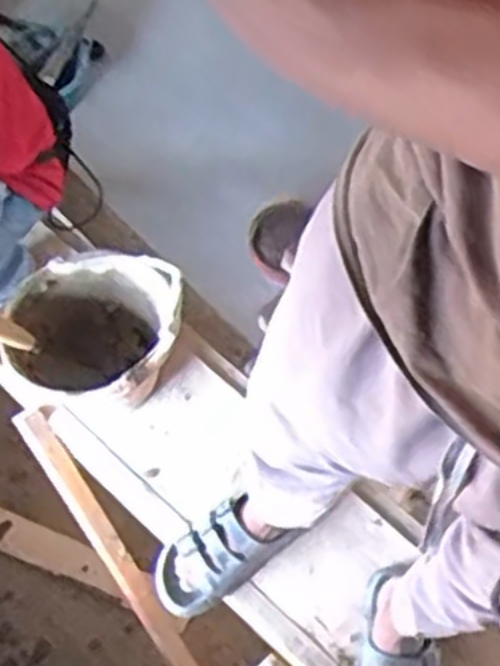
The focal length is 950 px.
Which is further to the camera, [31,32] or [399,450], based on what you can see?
[31,32]

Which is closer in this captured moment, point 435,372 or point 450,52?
point 450,52

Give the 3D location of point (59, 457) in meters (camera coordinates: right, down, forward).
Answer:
(-0.303, 0.198, 1.492)

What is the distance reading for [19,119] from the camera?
4.329ft

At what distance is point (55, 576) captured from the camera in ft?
7.27

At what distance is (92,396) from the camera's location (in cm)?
131.9

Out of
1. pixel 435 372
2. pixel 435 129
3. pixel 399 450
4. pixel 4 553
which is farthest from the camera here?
pixel 4 553

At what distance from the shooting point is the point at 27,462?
90.27 inches

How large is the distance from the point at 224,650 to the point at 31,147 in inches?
51.53

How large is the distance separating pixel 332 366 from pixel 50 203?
0.92 m

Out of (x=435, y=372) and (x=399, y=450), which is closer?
(x=435, y=372)

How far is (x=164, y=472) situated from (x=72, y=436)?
0.517ft

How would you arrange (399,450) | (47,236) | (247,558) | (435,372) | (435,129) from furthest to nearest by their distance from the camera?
(47,236) > (247,558) > (399,450) > (435,372) > (435,129)

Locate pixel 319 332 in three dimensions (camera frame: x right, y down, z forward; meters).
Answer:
(0.048, 0.000, 0.665)

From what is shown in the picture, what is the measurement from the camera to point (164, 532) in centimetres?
153.8

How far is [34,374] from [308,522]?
438 millimetres

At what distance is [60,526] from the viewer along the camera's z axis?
2.28 m

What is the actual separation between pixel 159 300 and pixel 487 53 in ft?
3.53

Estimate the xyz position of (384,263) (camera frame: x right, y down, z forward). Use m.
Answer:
(0.077, -0.040, 0.558)

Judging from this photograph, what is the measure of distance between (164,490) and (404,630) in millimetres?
419

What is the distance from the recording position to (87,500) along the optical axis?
5.108ft

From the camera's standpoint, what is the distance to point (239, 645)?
2.19 metres

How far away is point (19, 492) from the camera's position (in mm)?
2270
